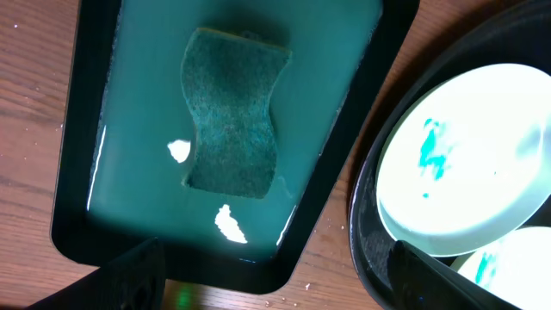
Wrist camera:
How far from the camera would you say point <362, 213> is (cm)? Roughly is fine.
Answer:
Roughly 27cm
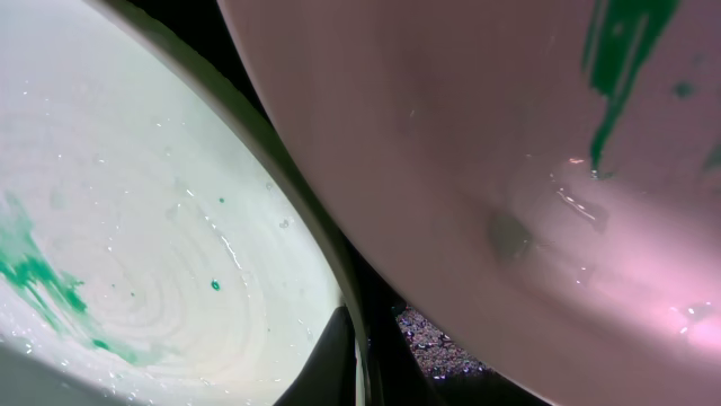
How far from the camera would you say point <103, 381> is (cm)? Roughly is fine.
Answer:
Roughly 15cm
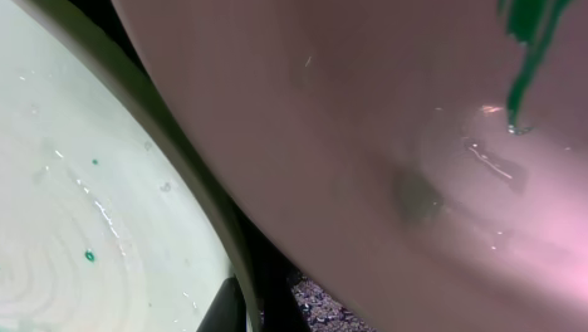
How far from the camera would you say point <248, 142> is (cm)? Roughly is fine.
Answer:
Roughly 7cm
